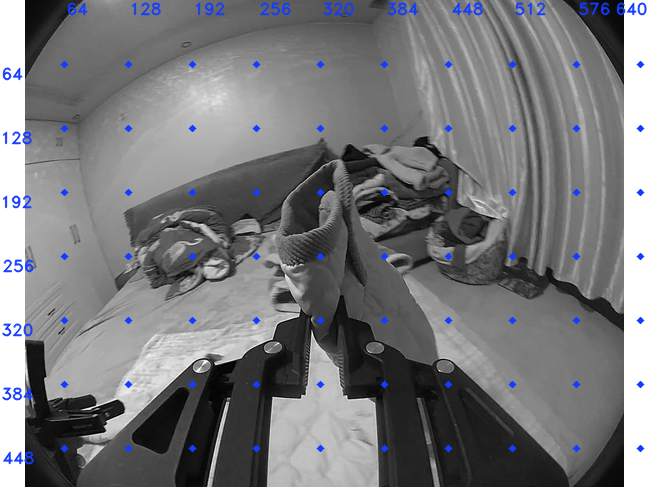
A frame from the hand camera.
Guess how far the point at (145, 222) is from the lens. 1.78 m.
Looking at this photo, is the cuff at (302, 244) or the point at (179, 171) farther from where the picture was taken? The point at (179, 171).
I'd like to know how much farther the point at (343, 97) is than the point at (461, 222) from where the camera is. 0.75 m.
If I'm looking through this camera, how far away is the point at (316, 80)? 1.92 m.
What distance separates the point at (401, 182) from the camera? 1.54 m.
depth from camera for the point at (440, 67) 1.18 m.
